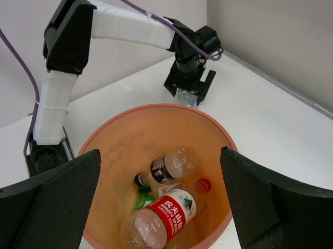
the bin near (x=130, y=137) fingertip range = 25.2 centimetres
